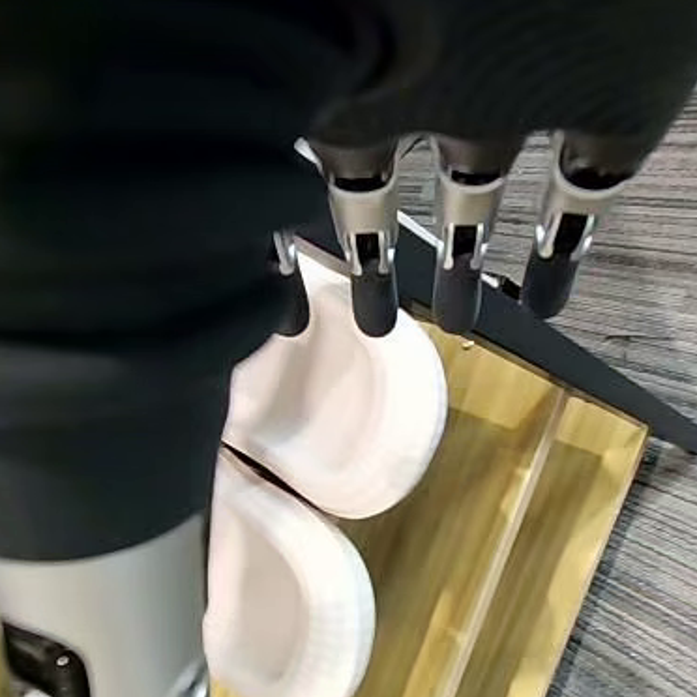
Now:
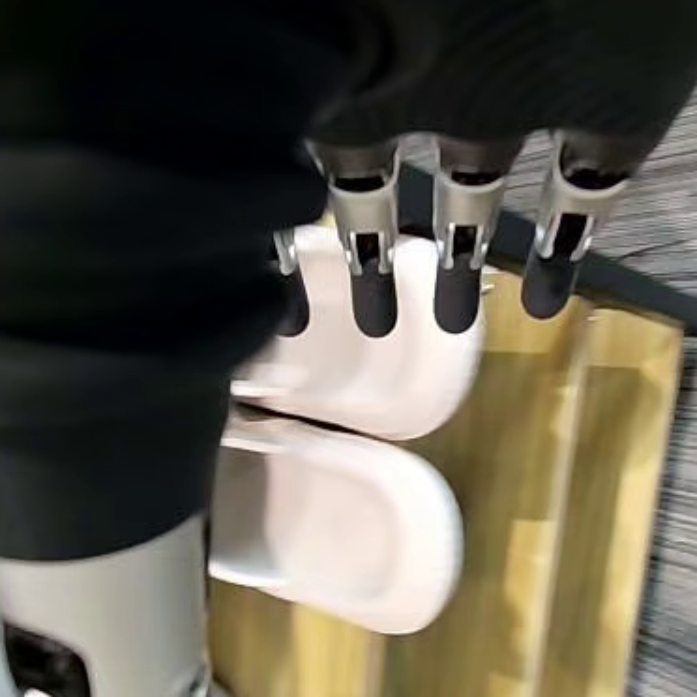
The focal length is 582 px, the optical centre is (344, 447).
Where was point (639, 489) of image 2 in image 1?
[576, 571]
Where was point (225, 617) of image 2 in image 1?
hidden
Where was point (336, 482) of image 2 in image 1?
[260, 536]
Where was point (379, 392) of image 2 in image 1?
[325, 456]
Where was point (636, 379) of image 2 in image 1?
[595, 465]
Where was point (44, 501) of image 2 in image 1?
on the gripper
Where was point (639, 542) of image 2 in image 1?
[564, 622]
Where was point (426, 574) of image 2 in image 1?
[328, 665]
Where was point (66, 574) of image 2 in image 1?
on the gripper
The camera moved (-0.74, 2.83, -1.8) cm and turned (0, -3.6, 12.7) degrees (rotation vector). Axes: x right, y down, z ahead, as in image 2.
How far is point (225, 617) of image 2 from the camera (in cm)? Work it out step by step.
Match in image 1: hidden, so can't triangulate
Depth by eye ≈ 41.7 cm
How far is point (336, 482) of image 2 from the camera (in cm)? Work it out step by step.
Match in image 1: (260, 536)
Lens distortion: small
Corrected for the turn = (260, 536) rotated by (0, 3.6, -12.7) degrees = (318, 548)
Disparity in y = 548 - 482 = 66 px
Pixels from centre = 548 - 447 = 101 px
Depth = (focal length * move down - pixels from centre * move ahead) / disparity = (582 * 2.83 - 101 * (-1.8)) / 66 = (1647.06 - (-181.8)) / 66 = 1828.86 / 66 = 27.7 cm
